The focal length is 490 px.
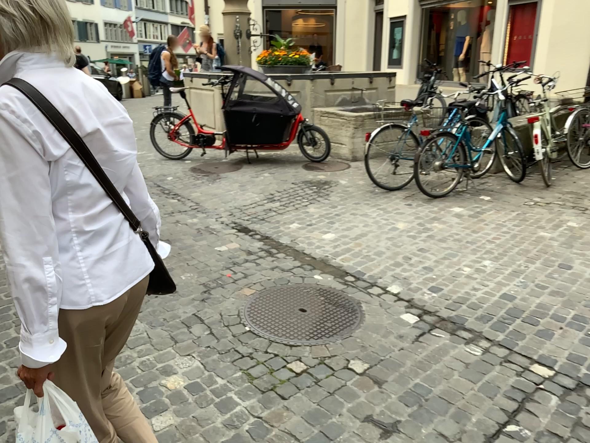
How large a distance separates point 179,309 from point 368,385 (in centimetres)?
123

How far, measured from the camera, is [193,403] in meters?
2.09

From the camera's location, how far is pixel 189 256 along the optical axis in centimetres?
372

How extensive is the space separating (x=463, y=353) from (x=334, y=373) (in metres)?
0.70

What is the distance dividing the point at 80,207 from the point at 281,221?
340cm

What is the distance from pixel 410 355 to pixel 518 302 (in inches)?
37.7

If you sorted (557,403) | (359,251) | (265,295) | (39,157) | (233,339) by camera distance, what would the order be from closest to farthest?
(39,157) → (557,403) → (233,339) → (265,295) → (359,251)

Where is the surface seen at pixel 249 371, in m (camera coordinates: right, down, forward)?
(-0.19, 0.71, 2.32)

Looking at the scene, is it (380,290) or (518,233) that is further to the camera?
(518,233)

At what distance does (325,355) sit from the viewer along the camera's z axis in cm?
246

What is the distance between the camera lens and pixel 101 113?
44.1 inches

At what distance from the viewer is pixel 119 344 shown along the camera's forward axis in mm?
1405

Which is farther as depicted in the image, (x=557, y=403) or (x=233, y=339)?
(x=233, y=339)

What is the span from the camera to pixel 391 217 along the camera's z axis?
449 cm

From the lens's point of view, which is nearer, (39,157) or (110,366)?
(39,157)

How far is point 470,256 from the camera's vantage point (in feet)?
11.9

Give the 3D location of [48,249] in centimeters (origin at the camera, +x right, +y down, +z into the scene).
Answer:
(-51, 6, 103)

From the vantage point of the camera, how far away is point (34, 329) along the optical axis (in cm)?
107

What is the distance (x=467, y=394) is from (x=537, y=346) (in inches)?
25.0

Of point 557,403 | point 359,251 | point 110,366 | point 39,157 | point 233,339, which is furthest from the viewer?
point 359,251

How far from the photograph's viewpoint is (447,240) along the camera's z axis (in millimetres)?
3918

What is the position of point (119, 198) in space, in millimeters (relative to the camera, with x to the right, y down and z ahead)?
(-418, -57, 1204)

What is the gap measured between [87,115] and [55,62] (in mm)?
145
